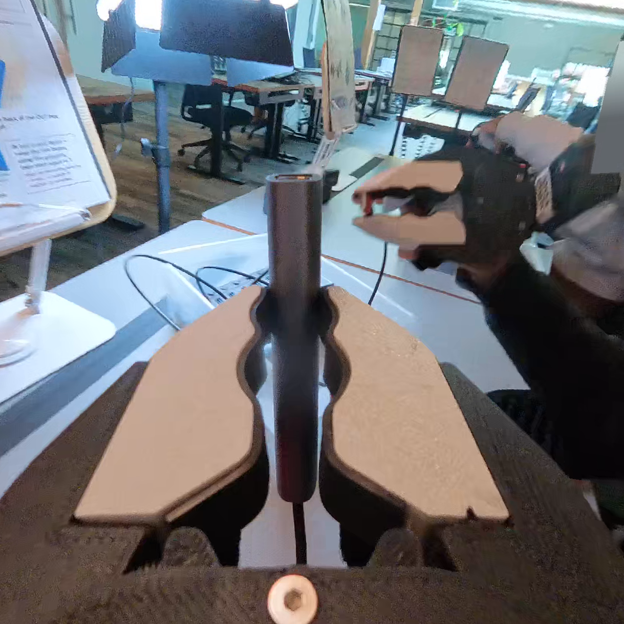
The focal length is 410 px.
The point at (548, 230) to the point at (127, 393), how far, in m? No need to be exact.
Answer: Approx. 0.36 metres.
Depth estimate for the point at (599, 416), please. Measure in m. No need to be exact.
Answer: Approx. 0.46 metres.
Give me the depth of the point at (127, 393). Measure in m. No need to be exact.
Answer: Approx. 0.08 metres.
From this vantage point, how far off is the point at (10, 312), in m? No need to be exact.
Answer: Approx. 0.54 metres.
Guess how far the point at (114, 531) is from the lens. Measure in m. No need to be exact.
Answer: Approx. 0.06 metres.
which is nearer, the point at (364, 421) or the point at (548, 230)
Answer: The point at (364, 421).
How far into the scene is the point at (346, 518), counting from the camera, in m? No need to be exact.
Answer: Approx. 0.07 metres.
